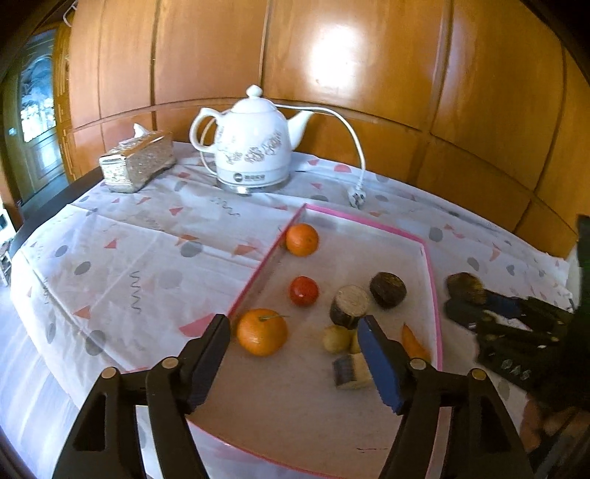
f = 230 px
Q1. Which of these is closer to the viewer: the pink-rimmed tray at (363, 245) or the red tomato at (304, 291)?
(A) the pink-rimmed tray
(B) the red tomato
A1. (B) the red tomato

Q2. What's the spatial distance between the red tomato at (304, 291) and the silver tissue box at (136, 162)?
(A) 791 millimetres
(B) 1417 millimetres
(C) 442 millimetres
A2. (C) 442 millimetres

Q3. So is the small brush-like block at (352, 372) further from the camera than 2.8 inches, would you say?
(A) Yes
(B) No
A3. (A) Yes

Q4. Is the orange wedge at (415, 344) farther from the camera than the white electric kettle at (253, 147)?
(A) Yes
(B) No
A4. (B) No

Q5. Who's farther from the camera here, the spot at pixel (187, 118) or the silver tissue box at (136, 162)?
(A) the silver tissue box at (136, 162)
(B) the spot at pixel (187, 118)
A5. (B) the spot at pixel (187, 118)

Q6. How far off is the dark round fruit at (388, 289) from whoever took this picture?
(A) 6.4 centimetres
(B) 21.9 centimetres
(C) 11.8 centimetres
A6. (B) 21.9 centimetres

